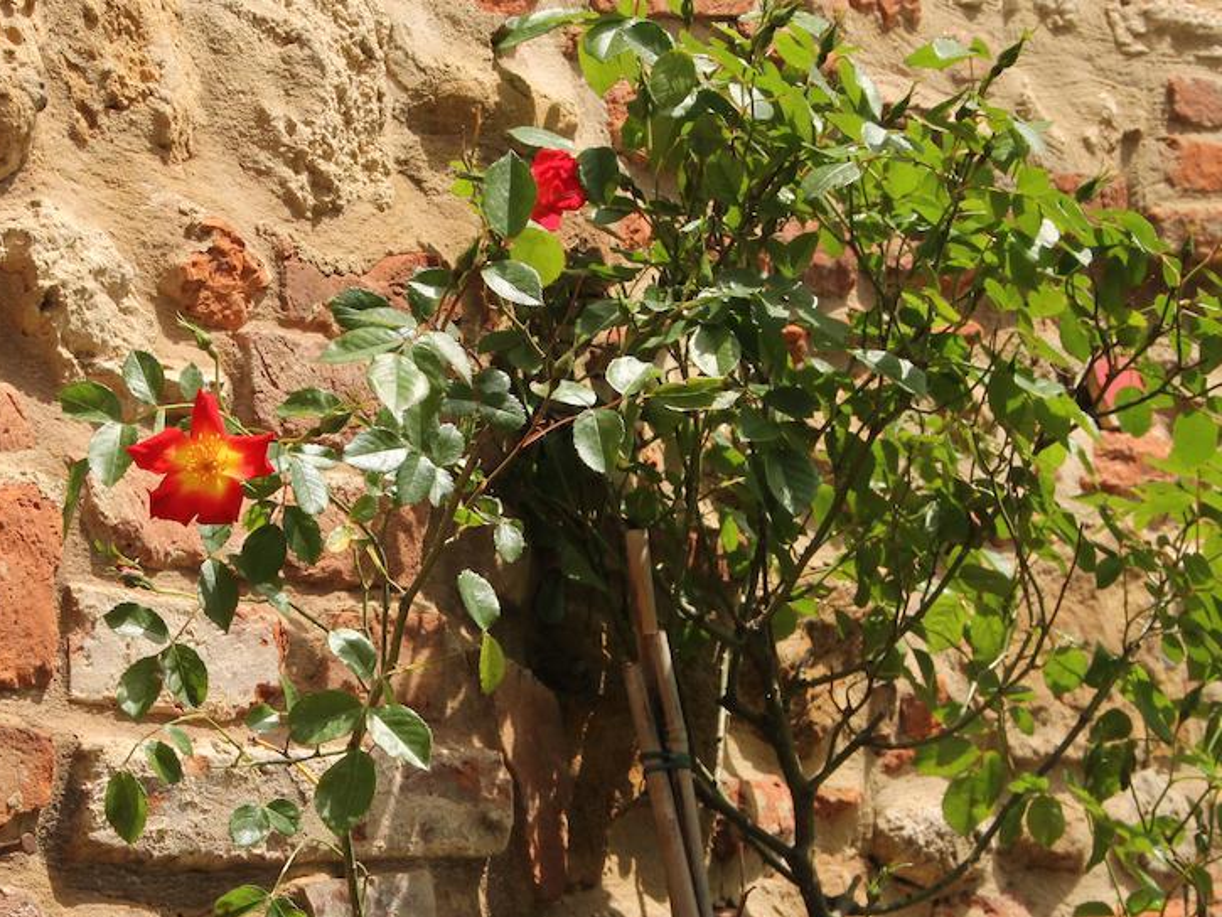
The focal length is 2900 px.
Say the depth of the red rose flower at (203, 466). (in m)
1.537 m
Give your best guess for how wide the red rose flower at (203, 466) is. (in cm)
7.3 cm
